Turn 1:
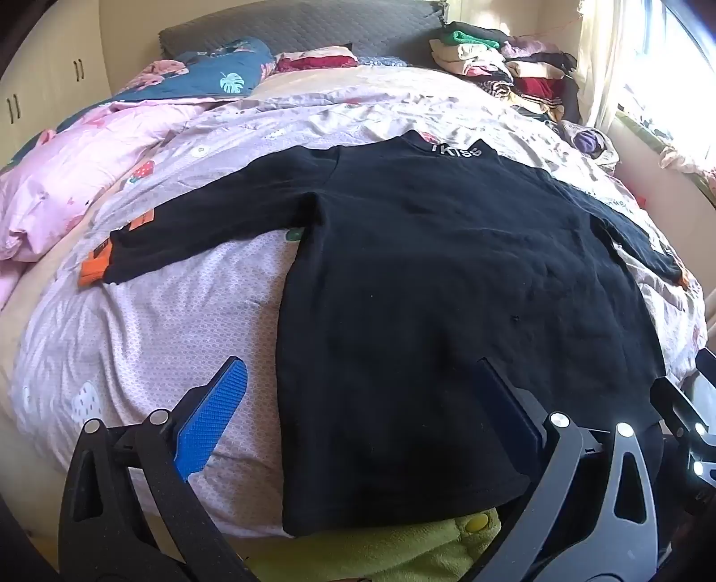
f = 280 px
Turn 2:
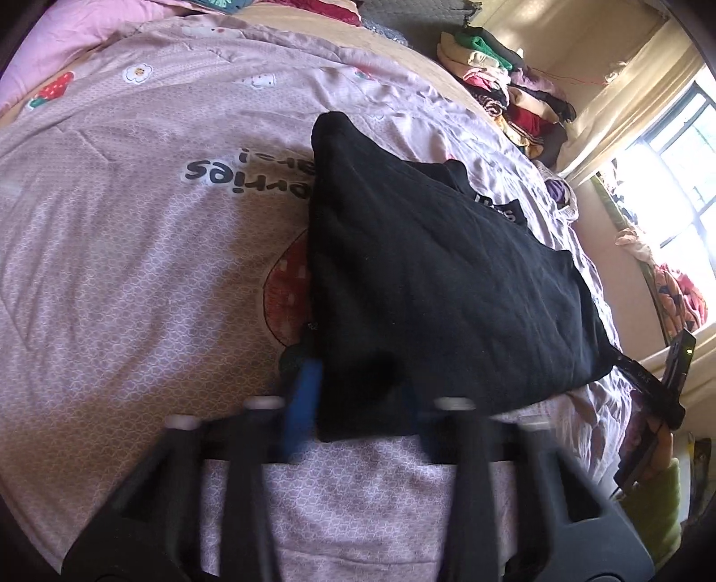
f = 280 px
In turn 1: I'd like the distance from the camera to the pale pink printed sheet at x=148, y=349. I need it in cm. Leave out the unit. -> 18.2
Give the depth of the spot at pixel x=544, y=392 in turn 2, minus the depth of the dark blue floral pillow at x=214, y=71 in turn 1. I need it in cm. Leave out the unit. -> -49.4
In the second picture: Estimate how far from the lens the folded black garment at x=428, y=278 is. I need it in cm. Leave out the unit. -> 15.9
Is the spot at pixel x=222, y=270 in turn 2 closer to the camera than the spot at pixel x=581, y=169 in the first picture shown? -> yes
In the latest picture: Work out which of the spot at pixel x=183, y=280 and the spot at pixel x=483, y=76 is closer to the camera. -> spot at pixel x=183, y=280
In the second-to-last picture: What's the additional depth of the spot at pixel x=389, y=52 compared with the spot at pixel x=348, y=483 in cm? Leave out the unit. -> 132.4
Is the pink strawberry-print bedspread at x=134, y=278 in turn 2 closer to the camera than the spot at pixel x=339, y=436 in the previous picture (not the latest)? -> yes
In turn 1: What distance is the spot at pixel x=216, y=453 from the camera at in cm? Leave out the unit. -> 14.2
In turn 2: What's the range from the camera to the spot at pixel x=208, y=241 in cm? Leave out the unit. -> 13.9
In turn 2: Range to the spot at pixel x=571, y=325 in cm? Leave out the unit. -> 25.0
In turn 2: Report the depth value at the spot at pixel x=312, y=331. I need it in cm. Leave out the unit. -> 14.8
